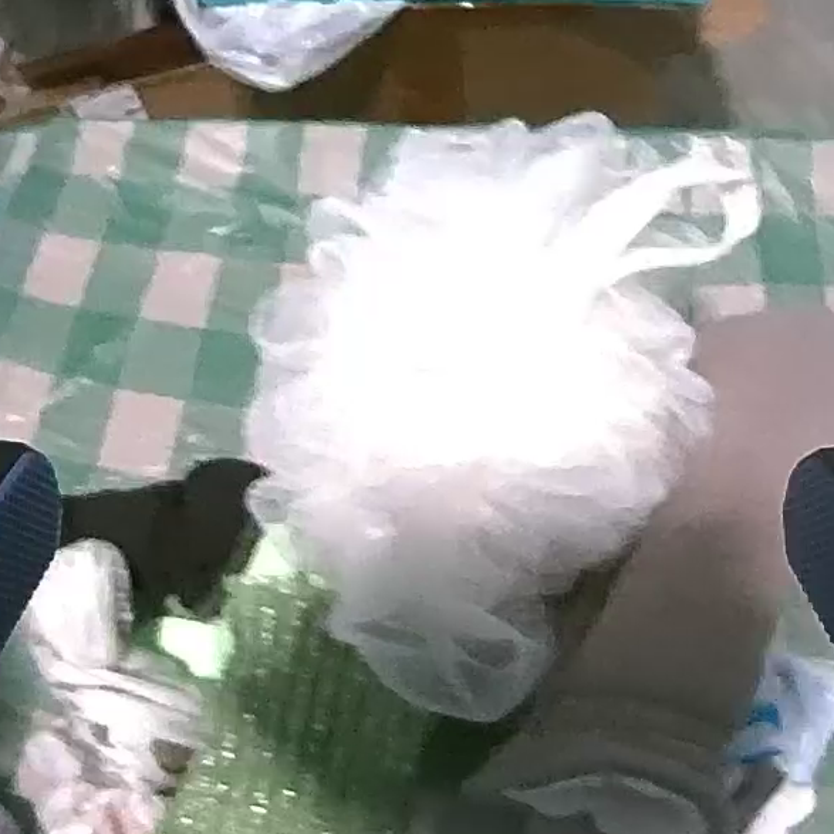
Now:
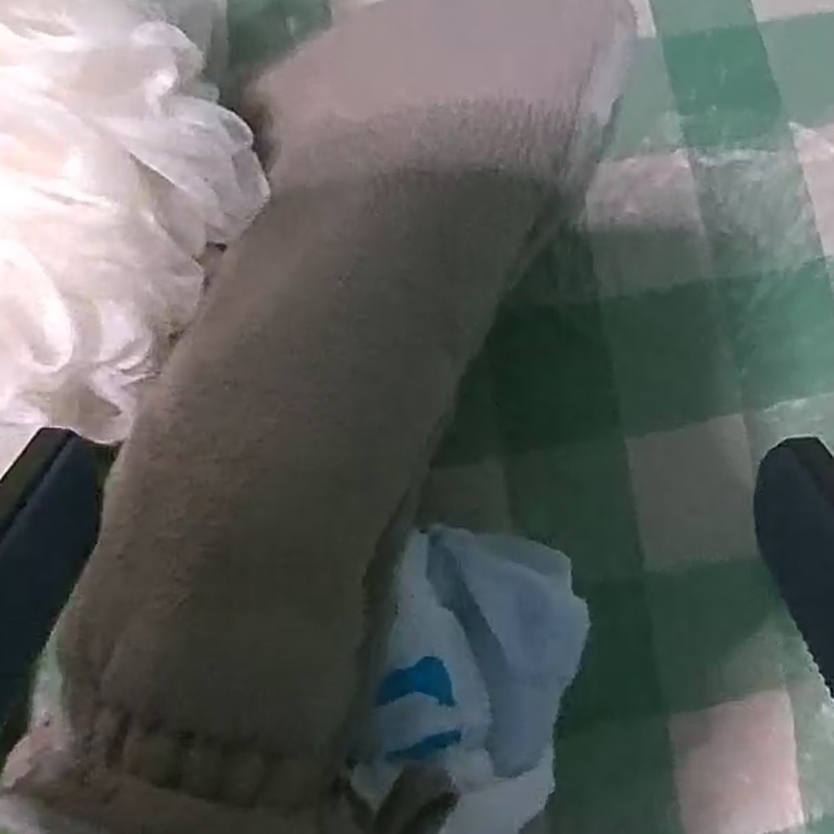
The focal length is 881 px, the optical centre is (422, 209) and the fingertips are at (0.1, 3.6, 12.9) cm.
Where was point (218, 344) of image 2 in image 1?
[707, 504]
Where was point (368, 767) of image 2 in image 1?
[730, 766]
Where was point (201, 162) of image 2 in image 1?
[692, 405]
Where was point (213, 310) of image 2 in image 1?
[690, 487]
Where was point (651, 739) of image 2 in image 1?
out of view
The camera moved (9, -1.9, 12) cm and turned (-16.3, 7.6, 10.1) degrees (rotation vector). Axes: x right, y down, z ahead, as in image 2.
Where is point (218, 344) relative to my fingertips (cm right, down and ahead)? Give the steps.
In image 1: (707, 504)
Lens distortion: too large to triangulate
Estimated depth ~ 13.4 cm
Right of the camera = (x - centre x) * depth / focal length = (218 - 422) * 13.4 / 881 = -3.1 cm
Down from the camera = (y - centre y) * depth / focal length = (344 - 209) * 13.4 / 881 = 2.1 cm
From the fingertips = (right, down, depth) - fingertips = (-3.1, 2.1, 13.4) - (0.1, 3.6, 12.9) = (-3.2, -1.5, 0.5) cm
Between the fingers? maybe
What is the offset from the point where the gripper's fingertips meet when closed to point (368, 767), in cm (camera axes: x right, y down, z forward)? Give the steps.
In image 1: (730, 766)
Lens distortion: too large to triangulate
Estimated depth ~ 13.5 cm
Right of the camera ~ -1.0 cm
Down from the camera ~ 10.0 cm
From the fingertips = (right, down, depth) - fingertips = (-1.0, 10.0, 13.5) - (0.1, 3.6, 12.9) = (-1.1, 6.4, 0.6) cm
Between the fingers? no
